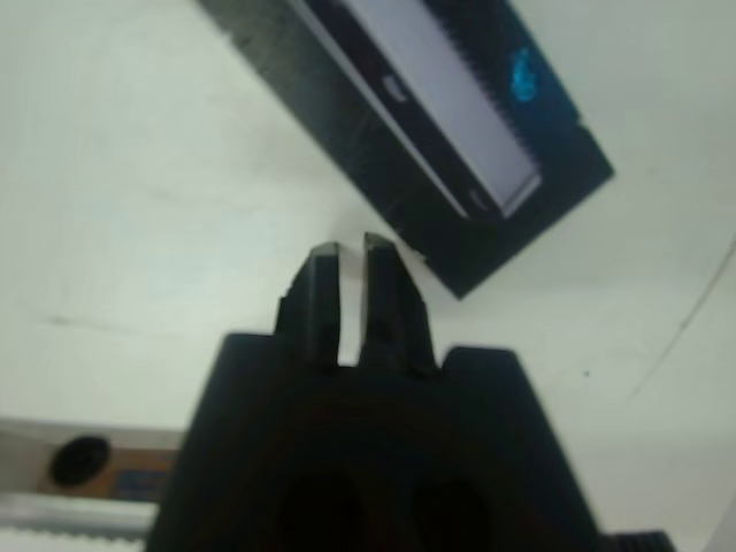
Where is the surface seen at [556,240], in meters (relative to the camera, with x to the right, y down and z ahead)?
(0.074, -0.013, 0.120)

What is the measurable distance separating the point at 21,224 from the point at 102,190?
3.2 cm

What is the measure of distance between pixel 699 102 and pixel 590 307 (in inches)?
3.01

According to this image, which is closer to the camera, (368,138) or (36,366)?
(368,138)

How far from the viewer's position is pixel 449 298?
12.6 cm

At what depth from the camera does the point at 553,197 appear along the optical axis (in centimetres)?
11.4

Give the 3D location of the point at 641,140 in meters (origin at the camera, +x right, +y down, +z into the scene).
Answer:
(0.097, -0.045, 0.110)

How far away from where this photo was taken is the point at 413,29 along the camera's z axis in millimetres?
96

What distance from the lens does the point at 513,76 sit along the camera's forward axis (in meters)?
0.10

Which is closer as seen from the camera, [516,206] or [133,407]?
[516,206]

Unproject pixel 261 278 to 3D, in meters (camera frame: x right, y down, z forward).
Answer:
(-0.031, 0.000, 0.121)

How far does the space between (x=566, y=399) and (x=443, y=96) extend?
0.13 m

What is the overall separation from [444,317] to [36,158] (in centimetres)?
14.7

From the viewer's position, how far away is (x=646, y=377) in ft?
0.46

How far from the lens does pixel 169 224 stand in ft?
0.37

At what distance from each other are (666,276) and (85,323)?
0.22 meters

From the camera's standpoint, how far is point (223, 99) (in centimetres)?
10.3

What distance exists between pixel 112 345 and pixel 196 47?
0.11 meters

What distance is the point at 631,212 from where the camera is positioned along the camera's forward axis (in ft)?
0.39

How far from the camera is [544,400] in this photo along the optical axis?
14.2 centimetres
